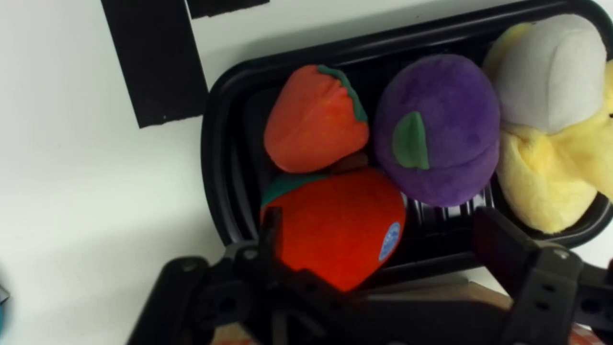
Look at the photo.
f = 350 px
Q: What's the distance to point column 311, row 192 from the camera position in m?
A: 0.177 m.
Q: Checking: how far is point column 91, row 287 from point column 311, row 192 in m?
A: 0.196 m.
Q: Estimate the distance between the camera and point column 280, row 123. (in m)
A: 0.181 m.
Q: Which of these two is further from the camera: point column 91, row 287, point column 204, row 39?
A: Point column 91, row 287.
Q: What's the distance to point column 123, row 329 from the camera position in m?
A: 0.269 m.
Q: Which of point column 307, row 166 and point column 211, row 301 is at the greater distance from the camera?
A: Point column 307, row 166.
Q: How far from point column 280, row 123 is point column 307, row 166 in m?
A: 0.026 m.
